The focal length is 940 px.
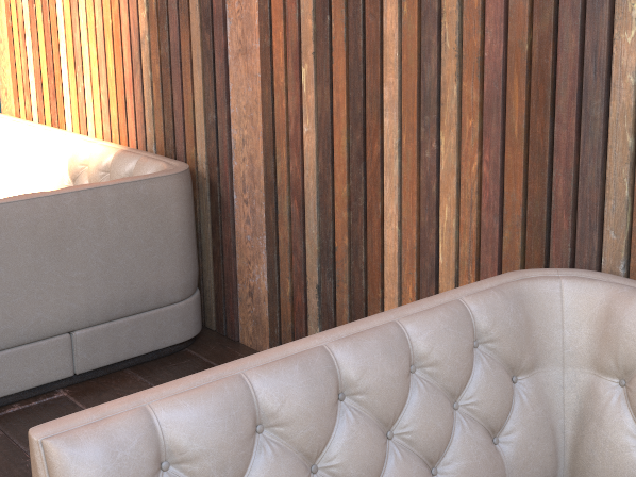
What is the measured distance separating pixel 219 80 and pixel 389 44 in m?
1.14

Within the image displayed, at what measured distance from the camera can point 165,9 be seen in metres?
4.50

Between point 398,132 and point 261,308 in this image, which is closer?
point 398,132

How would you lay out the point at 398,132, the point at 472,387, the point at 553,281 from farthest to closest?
the point at 398,132, the point at 553,281, the point at 472,387

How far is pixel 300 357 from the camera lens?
2.20 m

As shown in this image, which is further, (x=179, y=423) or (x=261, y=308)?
(x=261, y=308)

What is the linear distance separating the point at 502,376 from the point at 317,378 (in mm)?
617

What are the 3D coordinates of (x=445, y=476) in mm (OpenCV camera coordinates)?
(324, 604, 2421)

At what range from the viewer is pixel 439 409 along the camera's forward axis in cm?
239

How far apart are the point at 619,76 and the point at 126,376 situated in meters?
2.55

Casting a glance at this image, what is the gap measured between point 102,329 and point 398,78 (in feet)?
5.73

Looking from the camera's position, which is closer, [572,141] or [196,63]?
[572,141]

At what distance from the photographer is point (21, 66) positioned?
19.6ft

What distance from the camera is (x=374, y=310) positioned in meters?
3.71

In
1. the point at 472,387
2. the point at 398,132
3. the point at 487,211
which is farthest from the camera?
the point at 398,132

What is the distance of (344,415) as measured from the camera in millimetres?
2236

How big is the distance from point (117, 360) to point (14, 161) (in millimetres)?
2001

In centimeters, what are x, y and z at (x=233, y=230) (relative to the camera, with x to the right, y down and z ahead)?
(-39, -4, 442)

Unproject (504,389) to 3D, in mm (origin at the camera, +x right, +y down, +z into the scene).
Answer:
(502, 403, 2539)

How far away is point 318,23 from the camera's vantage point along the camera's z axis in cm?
364

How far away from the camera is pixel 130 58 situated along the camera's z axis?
15.9 ft

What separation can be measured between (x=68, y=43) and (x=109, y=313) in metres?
1.96

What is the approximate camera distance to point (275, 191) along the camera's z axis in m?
4.09
